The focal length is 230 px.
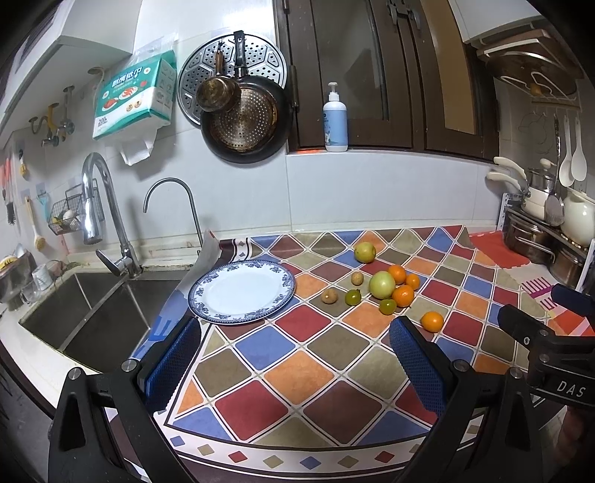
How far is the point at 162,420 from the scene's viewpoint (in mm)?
190

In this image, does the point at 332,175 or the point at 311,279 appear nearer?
the point at 311,279

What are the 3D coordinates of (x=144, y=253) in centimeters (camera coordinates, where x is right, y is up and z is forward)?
(-49.4, -0.1, 63.4)

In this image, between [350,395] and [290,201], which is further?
[290,201]

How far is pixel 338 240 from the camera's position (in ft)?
1.889

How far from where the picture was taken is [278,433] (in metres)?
0.190

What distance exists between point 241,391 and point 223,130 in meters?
0.510

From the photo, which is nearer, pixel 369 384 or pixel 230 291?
pixel 369 384

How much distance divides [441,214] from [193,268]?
0.679 meters

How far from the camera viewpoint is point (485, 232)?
1.837 ft

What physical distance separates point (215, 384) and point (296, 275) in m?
0.285

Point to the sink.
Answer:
(89, 320)

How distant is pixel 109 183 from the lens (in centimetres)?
44.7

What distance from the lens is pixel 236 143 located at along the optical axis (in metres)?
0.470

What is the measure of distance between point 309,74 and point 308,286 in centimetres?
54.7

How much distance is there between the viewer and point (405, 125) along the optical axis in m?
0.525

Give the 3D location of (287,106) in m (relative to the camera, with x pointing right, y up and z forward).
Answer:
(-0.018, 0.335, 0.447)

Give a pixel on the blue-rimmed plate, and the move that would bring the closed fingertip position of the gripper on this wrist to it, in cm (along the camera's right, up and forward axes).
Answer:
(242,320), offset (-8.5, -7.4, 22.2)

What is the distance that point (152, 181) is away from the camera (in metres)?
0.547
